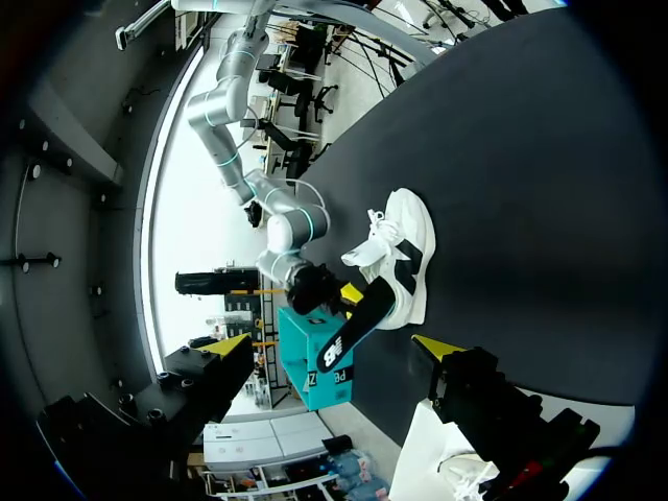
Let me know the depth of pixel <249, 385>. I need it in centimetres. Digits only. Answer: 303.3
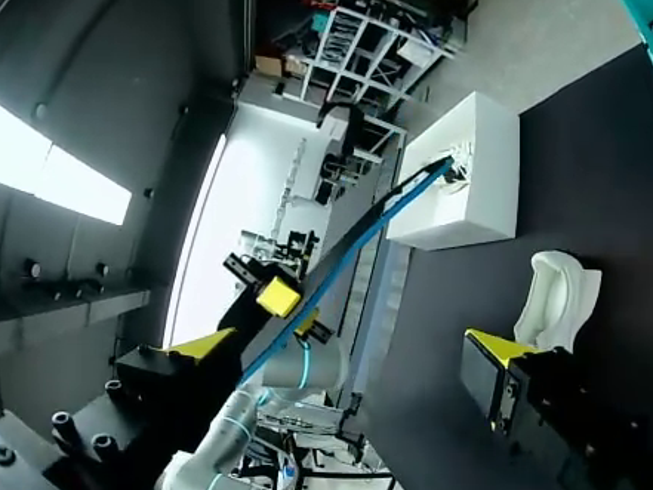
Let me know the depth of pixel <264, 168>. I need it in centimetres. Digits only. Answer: 494.0
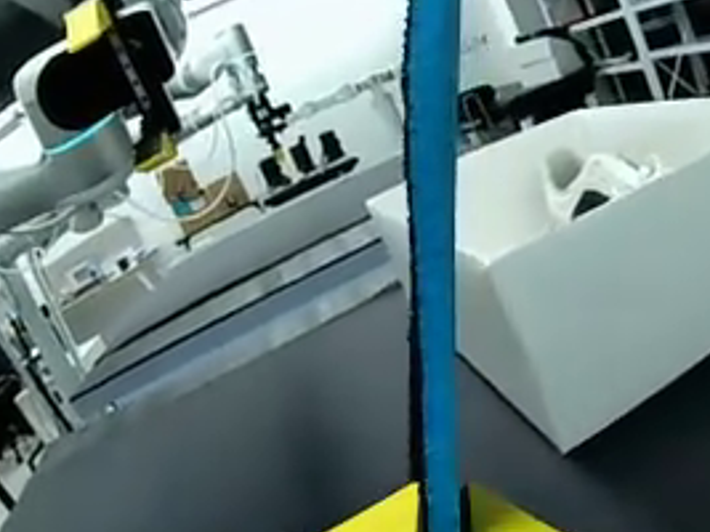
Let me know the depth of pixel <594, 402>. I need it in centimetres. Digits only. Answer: 31.6
